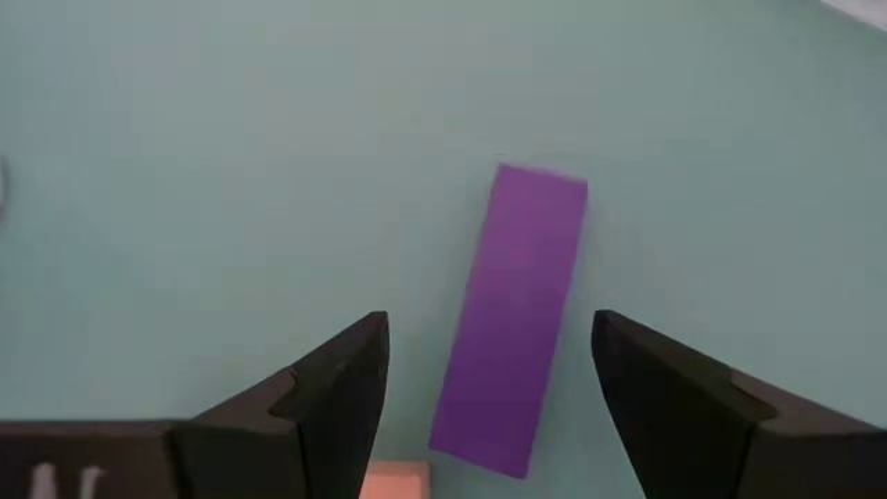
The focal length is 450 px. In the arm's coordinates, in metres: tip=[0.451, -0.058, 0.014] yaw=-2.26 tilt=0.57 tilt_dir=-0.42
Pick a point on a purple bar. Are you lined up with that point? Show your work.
Purple bar: pixel (510, 318)
Going straight down, the gripper lands at: (490, 328)
Gap right in the image ≈ 0.005 m
Gap up in the image ≈ 0.003 m
Image right, in the arm's axes = (cos(yaw), sin(yaw)) = (cos(-2.26), sin(-2.26)) = (-0.636, -0.772)
Image up, in the arm's axes = (-sin(yaw), cos(yaw)) = (0.772, -0.636)
Move = gap right * image right + gap up * image up = 0.005 * (-0.636, -0.772) + 0.003 * (0.772, -0.636) = (-0.001, -0.006) m
Goal = tip + move = (0.451, -0.058) + (-0.001, -0.006) = (0.450, -0.064) m
Length of the move = sqrt((-0.001)^2 + (-0.006)^2) = 0.006 m
Lined up (within 0.02 m)? 0.006 < 0.02, so yes
